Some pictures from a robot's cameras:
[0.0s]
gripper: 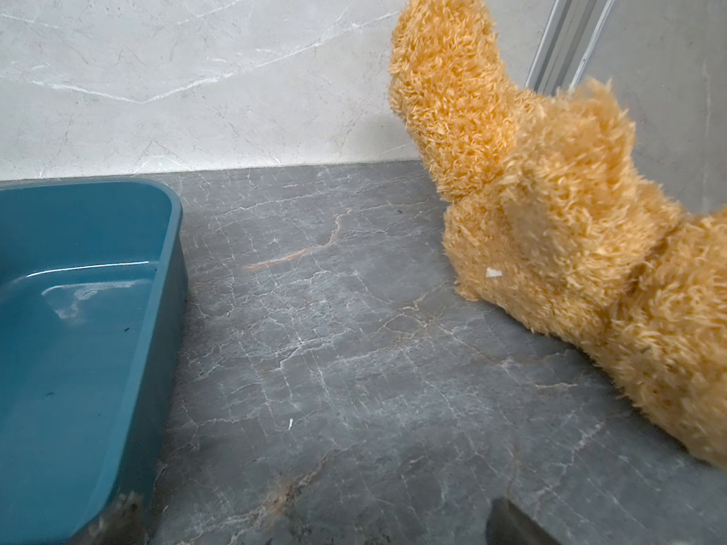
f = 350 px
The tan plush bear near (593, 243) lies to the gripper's right.
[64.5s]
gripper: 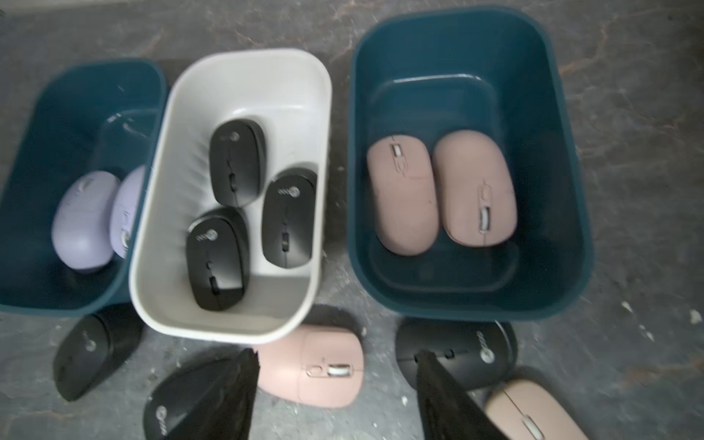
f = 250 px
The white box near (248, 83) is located 273 mm from the end effector's fingertips.
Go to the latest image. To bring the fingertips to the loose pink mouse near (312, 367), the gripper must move 23 mm left, 102 mm down and 67 mm forward.
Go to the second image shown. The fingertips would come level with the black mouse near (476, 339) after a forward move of 72 mm.
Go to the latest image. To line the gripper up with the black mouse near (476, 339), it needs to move 106 mm right.
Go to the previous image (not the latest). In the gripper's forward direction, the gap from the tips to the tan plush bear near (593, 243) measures 82 mm.
